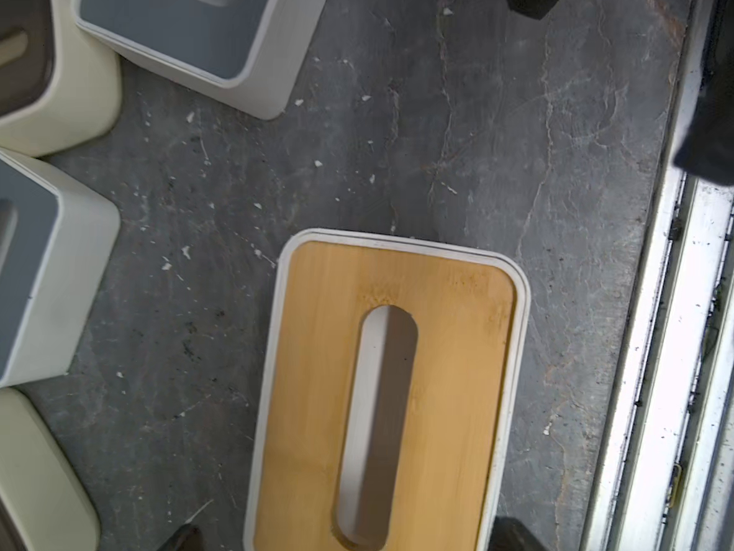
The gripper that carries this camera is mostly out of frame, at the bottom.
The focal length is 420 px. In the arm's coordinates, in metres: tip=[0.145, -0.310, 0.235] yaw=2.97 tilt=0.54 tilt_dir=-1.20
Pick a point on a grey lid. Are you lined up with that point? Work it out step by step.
Grey lid: pixel (138, 0)
Spot straight below the gripper: (415, 419)
Gap right in the image ≈ -0.222 m
Gap up in the image ≈ 0.275 m
Image right, in the arm's axes = (cos(yaw), sin(yaw)) = (cos(2.97), sin(2.97)) = (-0.985, 0.171)
Image up, in the arm's axes = (-sin(yaw), cos(yaw)) = (-0.171, -0.985)
Move = gap right × image right + gap up × image up = -0.222 × (-0.985, 0.171) + 0.275 × (-0.171, -0.985) = (0.172, -0.309) m
Target = tip + move = (0.145, -0.310) + (0.172, -0.309) = (0.317, -0.619) m
Length of the move = √(0.172² + (-0.309)²) = 0.354 m
Lined up (within 0.02 m)? 0.354 ≥ 0.02, so no
